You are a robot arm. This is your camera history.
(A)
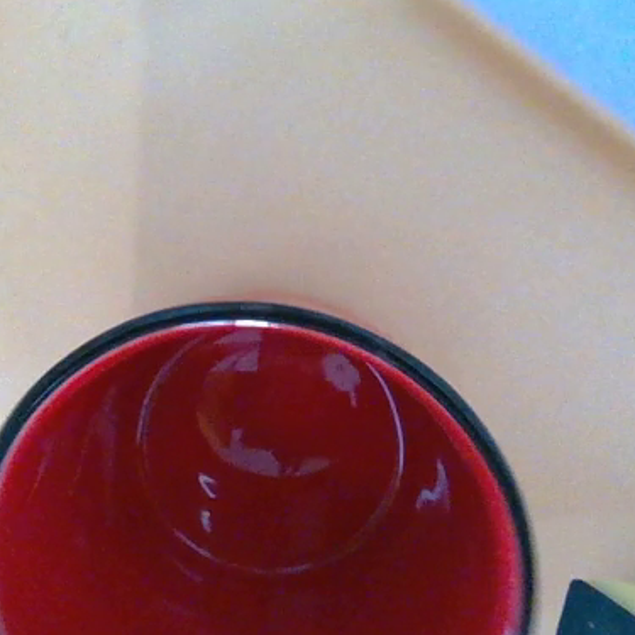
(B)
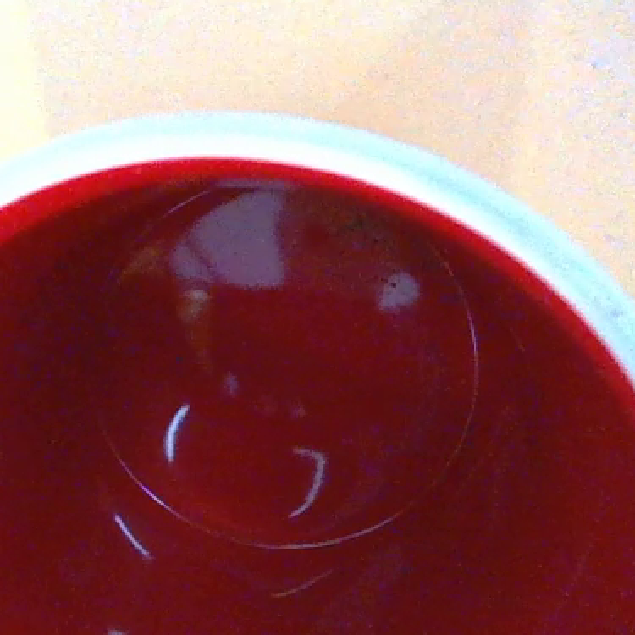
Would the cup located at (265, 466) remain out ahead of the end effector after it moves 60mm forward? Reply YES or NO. NO
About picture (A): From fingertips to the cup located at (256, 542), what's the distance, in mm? 91mm.
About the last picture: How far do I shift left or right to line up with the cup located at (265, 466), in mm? For the cup located at (265, 466): 7mm to the right.
